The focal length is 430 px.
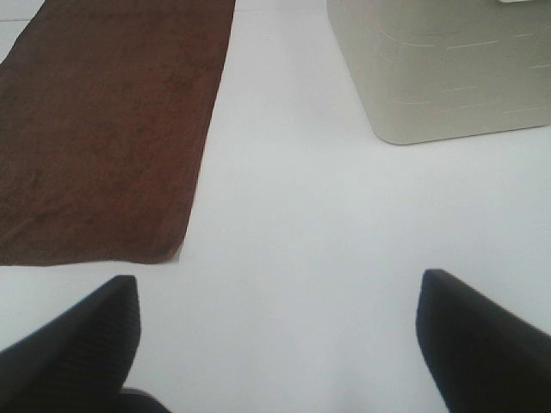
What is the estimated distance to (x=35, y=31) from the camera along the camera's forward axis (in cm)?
59.5

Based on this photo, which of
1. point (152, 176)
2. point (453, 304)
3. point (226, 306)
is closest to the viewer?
point (453, 304)

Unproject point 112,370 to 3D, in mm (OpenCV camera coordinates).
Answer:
(-38, 42, 102)

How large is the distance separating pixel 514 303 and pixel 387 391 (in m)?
0.125

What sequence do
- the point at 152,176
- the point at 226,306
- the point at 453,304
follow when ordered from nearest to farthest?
the point at 453,304 → the point at 226,306 → the point at 152,176

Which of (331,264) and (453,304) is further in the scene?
(331,264)

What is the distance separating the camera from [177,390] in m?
0.314

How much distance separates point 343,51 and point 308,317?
336 millimetres

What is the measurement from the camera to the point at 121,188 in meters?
0.428

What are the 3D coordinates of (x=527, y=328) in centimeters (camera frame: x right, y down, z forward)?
(5.0, 2.7, 8.7)

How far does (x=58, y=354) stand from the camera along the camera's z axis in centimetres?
7.9

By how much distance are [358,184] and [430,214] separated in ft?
0.232

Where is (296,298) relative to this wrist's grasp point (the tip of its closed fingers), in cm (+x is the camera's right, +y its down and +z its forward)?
(1.7, 5.6, 23.2)

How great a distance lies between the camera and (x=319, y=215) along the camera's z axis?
400 millimetres

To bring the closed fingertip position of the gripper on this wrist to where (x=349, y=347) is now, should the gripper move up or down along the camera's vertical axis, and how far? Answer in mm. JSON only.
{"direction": "down", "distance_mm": 86}

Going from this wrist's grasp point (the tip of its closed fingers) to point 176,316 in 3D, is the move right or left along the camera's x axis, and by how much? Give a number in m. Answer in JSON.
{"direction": "left", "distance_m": 0.080}

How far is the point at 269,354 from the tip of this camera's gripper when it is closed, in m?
0.226

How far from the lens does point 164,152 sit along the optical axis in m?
0.455

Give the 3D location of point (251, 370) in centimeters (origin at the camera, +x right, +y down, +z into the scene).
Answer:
(-1.8, 13.2, 32.0)

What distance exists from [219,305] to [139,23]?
43.1 cm

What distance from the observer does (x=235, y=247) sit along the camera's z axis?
0.384m

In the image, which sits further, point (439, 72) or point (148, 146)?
point (148, 146)

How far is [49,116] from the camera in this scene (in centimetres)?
49.3

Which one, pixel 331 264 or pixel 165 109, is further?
pixel 165 109

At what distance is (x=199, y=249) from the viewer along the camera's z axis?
1.260 ft

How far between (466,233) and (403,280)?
0.076 m

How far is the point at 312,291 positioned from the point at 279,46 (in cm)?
34.0
